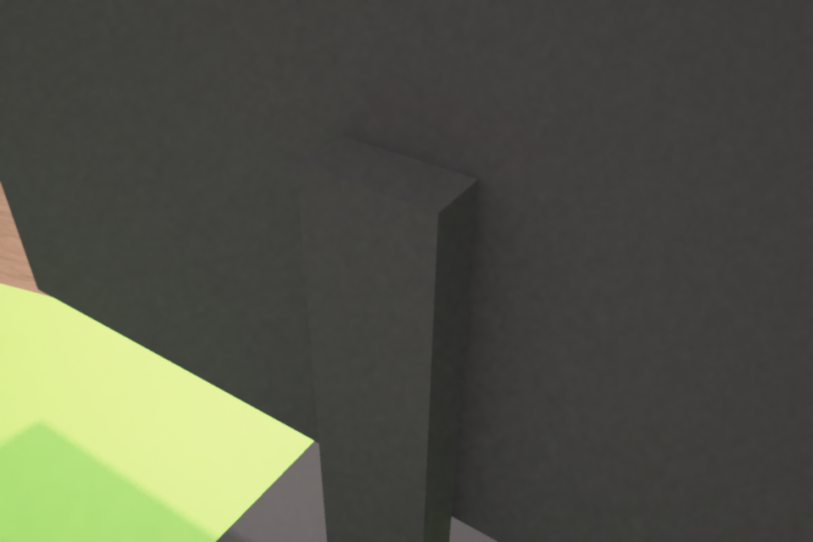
Q: Depth of pixel (315,91) from the viewer (inches)? Roughly is fine.
A: 10 inches
Q: I'm trying to figure out how much farther back pixel (109,337) is than pixel (402,395). Any idea (inches)? Roughly is fine.
A: 13 inches
Q: what depth is pixel (443,522) at
Give it in inches. Roughly is fine.
A: 13 inches
